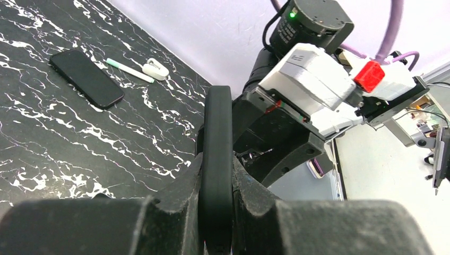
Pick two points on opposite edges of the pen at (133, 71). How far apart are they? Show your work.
Real size ≈ 12.2 cm
Edges: (107, 60), (153, 81)
Size in the image = sqrt((153 - 107)^2 + (81 - 60)^2) = 51 px
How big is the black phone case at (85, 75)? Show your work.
Real size ≈ 15.5 cm
Edges: (59, 52), (115, 103)
Size in the image = sqrt((115 - 59)^2 + (103 - 52)^2) = 76 px
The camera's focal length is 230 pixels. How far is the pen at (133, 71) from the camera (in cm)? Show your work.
Depth = focal length * real size / size in the image = 230 * 12.2 / 51 = 55.0 cm
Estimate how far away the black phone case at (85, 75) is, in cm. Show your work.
Depth = focal length * real size / size in the image = 230 * 15.5 / 76 = 46.9 cm
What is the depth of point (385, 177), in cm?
243.4
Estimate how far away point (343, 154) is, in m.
3.084
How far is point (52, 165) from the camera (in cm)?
38.3
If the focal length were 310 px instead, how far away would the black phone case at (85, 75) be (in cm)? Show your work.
Depth = focal length * real size / size in the image = 310 * 15.5 / 76 = 63.2 cm
